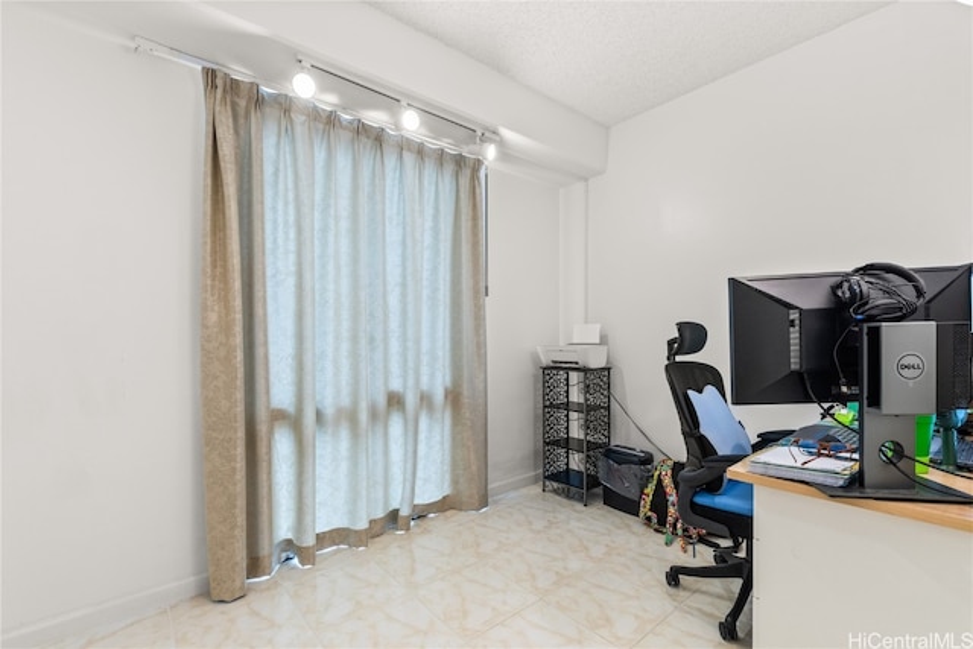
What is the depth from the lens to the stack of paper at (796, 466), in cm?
132.0
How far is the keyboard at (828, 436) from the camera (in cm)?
191.6
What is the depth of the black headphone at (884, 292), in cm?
128.7
